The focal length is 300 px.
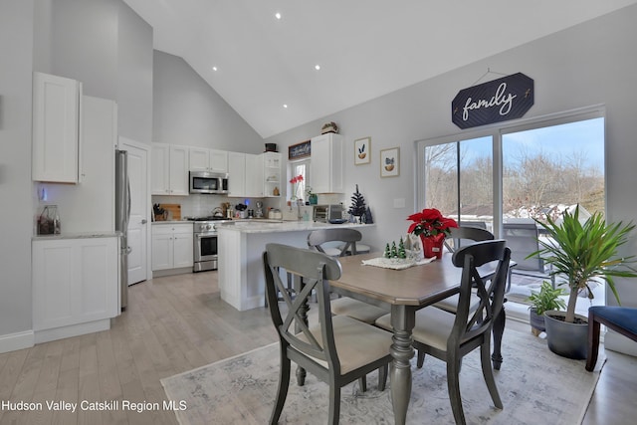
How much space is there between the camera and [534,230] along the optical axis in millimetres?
2982

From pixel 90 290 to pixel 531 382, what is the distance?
3.57 metres

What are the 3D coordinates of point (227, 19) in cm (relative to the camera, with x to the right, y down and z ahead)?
(-140, -297, 459)

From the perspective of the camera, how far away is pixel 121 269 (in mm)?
3348

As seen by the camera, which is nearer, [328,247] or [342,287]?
[342,287]

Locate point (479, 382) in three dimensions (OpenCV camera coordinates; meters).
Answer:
(1.06, 1.12, 1.97)

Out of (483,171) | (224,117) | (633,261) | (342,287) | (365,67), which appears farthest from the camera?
(224,117)

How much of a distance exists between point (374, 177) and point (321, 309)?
3466 mm

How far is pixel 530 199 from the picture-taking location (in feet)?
9.96

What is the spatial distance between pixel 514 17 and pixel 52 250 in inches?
180

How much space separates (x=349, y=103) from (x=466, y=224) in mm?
2531

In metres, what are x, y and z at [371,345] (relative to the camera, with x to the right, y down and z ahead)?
(0.26, 0.64, 1.43)

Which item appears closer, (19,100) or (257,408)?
(257,408)

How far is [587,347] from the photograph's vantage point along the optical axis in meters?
2.15

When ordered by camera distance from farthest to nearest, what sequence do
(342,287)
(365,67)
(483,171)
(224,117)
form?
(224,117), (365,67), (483,171), (342,287)

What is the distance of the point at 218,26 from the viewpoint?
15.8 feet

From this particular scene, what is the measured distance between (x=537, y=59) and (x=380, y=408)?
3.29 meters

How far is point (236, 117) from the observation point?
21.5 ft

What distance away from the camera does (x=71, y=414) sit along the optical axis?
5.38ft

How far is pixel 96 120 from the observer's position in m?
3.15

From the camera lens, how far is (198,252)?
528cm

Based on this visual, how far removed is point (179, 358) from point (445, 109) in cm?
372
